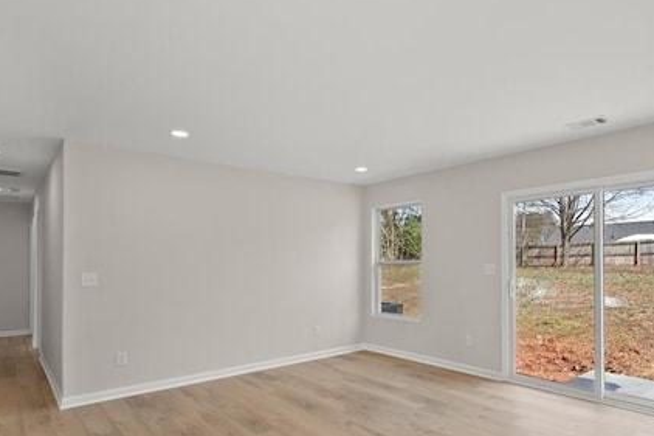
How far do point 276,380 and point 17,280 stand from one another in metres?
6.03

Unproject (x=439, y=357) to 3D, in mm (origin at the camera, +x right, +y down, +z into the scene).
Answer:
(1424, 1763, 4902)

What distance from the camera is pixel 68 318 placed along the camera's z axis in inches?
157

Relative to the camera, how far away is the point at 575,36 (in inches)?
82.8

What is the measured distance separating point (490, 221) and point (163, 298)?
3.67m

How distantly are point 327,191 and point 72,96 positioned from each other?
332 centimetres

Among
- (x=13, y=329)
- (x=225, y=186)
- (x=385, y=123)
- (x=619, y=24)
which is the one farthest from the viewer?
(x=13, y=329)

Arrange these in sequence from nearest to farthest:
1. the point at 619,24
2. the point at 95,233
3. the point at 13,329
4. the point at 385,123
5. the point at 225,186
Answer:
the point at 619,24 → the point at 385,123 → the point at 95,233 → the point at 225,186 → the point at 13,329

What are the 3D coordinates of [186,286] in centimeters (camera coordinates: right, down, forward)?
(-151, 77, 463)

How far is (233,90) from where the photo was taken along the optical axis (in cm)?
296

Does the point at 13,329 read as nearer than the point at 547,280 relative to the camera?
No

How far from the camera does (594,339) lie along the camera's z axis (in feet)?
11.6

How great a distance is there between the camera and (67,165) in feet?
13.6

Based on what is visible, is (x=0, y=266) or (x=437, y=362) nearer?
(x=437, y=362)

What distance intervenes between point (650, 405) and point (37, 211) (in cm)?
792

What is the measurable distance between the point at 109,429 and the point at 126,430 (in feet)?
0.49

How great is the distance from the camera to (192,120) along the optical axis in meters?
3.57

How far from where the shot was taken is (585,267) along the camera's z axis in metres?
3.71

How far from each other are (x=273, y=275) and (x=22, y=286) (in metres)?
5.48

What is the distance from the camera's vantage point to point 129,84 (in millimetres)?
2899

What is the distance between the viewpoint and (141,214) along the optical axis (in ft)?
14.7

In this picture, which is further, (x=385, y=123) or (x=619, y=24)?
(x=385, y=123)

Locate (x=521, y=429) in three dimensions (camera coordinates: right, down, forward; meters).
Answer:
(1.51, 1.64, 2.90)
